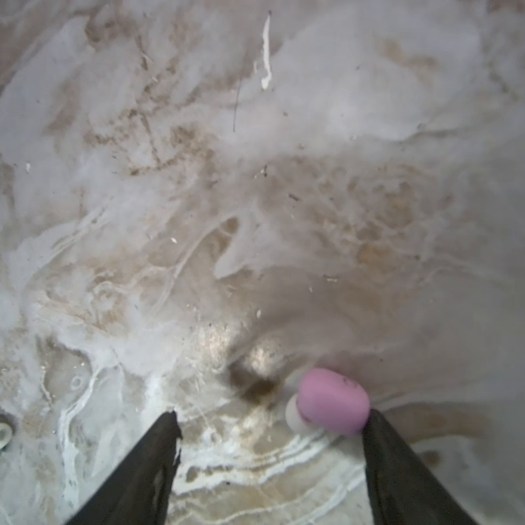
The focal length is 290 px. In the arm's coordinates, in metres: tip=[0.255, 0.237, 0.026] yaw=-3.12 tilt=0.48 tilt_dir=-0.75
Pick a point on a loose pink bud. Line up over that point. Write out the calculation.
Loose pink bud: at (332, 399)
Spot straight below the gripper: (278, 405)
Gap right in the picture ~ 0.019 m
Gap up in the picture ~ 0.012 m
Picture right, in the arm's axes = (cos(yaw), sin(yaw)) = (cos(-3.12), sin(-3.12)) = (-1.000, -0.022)
Picture up, in the arm's axes = (-sin(yaw), cos(yaw)) = (0.022, -1.000)
Move = gap right * picture right + gap up * picture up = 0.019 * (-1.000, -0.022) + 0.012 * (0.022, -1.000) = (-0.019, -0.012) m
Target = tip + move = (0.255, 0.237) + (-0.019, -0.012) = (0.236, 0.225) m
Distance to move = sqrt((-0.019)**2 + (-0.012)**2) = 0.022 m
Lined up before moving (within 0.02 m)? 0.022 >= 0.02, so no
